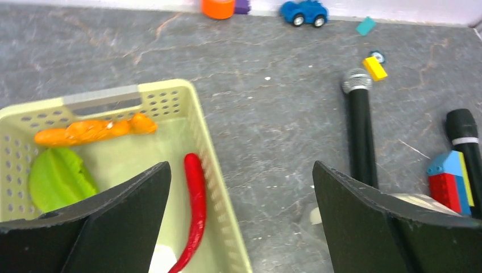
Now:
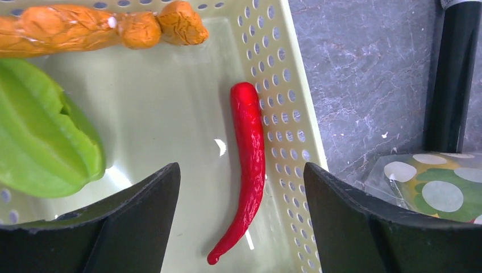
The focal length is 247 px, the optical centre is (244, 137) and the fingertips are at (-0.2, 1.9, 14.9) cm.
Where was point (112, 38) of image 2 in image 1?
[110, 133]
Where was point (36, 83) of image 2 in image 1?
[69, 159]
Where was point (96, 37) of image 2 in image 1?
[101, 133]
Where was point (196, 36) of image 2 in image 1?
[149, 128]
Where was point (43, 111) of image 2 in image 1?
[70, 172]
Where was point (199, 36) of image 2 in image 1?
[150, 128]
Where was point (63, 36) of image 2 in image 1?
[85, 134]
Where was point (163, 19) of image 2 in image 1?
[131, 122]
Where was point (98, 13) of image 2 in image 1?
[103, 122]
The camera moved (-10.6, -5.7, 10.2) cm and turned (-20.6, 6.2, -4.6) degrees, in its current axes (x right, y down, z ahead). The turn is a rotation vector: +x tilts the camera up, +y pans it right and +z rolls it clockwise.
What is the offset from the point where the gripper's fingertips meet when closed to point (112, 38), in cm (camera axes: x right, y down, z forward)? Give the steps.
Same point in image 1: (110, 133)
Lens distortion: small
Without the rotation = (110, 133) rotated by (20.6, -6.2, 4.6) degrees = (64, 21)
Shift in x = 64 − 112 = -48 px
Pixels from centre = 64 − 244 = -180 px
Depth = (focal length × move right − pixels from centre × move ahead) / shift = (247 × (-10.6) − (-180) × 10.2) / (-48) = (-2618.2 − (-1836)) / (-48) = -782.2 / (-48) = 16.3 cm
Right of the camera = (x − centre x) × depth / focal length = (112 − 244) × 16.3 / 247 = -8.7 cm
Down from the camera = (y − centre y) × depth / focal length = (38 − 137) × 16.3 / 247 = -6.5 cm
Offset = (right, down, depth) − fingertips = (-8.7, -6.5, 16.3) − (-0.2, 1.9, 14.9) = (-8.5, -8.4, 1.4) cm
Would closing now pinch that exact spot? no
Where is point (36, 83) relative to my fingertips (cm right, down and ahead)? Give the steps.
Same point in image 1: (69, 159)
Lens distortion: small
Without the rotation = (69, 159) rotated by (20.6, -6.2, 4.6) degrees = (18, 49)
Shift in y = 49 − 83 = -34 px
Pixels from centre = 49 − 137 = -88 px
Depth = (focal length × move down − pixels from centre × move ahead) / shift = (247 × (-5.7) − (-88) × 10.2) / (-34) = (-1407.9 − (-897.6)) / (-34) = -510.3 / (-34) = 15.0 cm
Right of the camera ≈ -12.9 cm
Down from the camera ≈ -3.3 cm
Offset = (right, down, depth) − fingertips = (-12.9, -3.3, 15.0) − (-0.2, 1.9, 14.9) = (-12.7, -5.2, 0.1) cm
Would closing now pinch that exact spot? no
